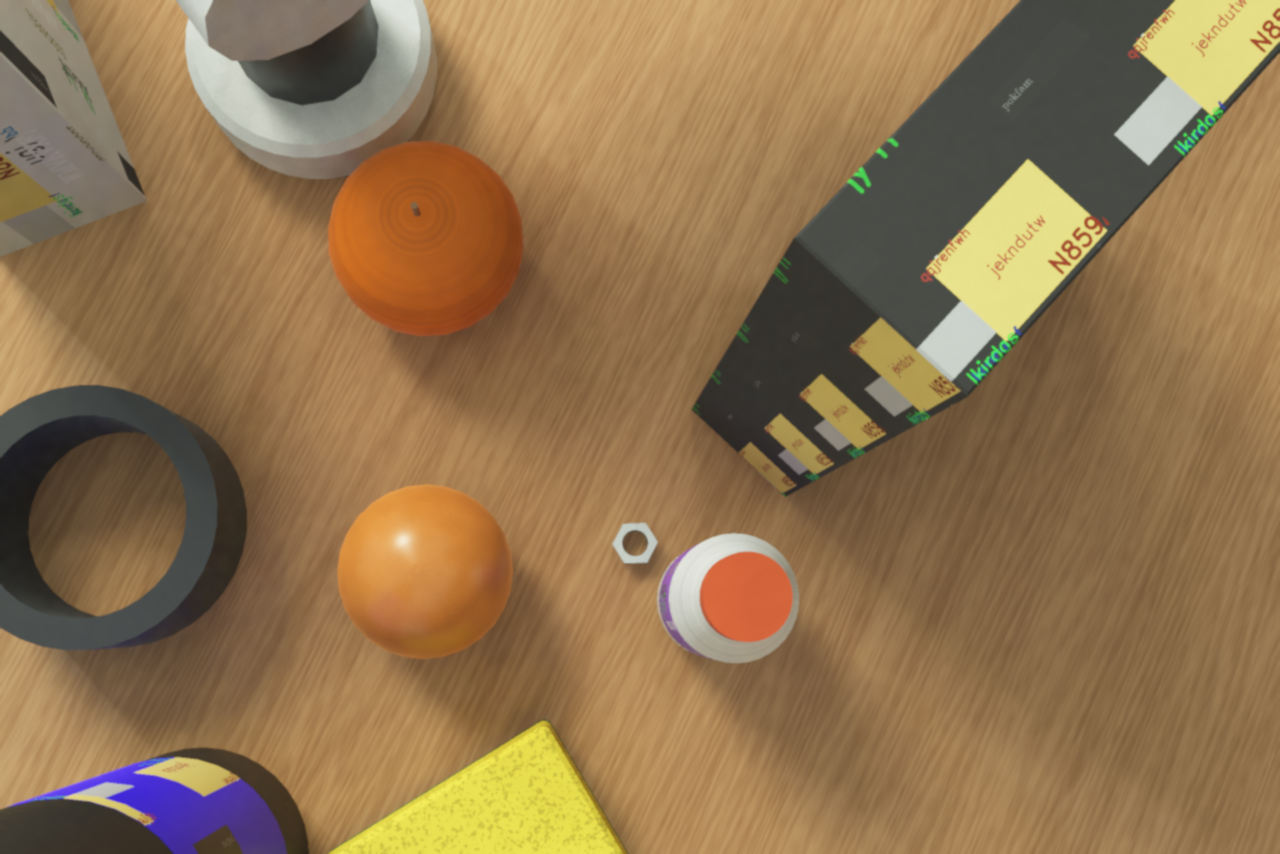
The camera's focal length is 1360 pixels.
Say which is nearer to the lens: the box at x=975, y=221 or the ball at x=425, y=571.
A: the box B: the ball
A: the box
Less than 9in between the lens and the surface at x=257, y=792?
A: No B: Yes
A: No
how far is the bottle at x=729, y=599 from the box at x=975, y=221 in real life
A: 7.0in B: 14.8in C: 31.3in
A: 7.0in
Answer this for the image: the surface at x=354, y=606 closer to the camera than the surface at x=1186, y=378?
A: Yes B: No
A: Yes
Which one's nearer, the bottle at x=729, y=599 or the surface at x=890, y=0?
A: the surface at x=890, y=0 B: the bottle at x=729, y=599
B: the bottle at x=729, y=599
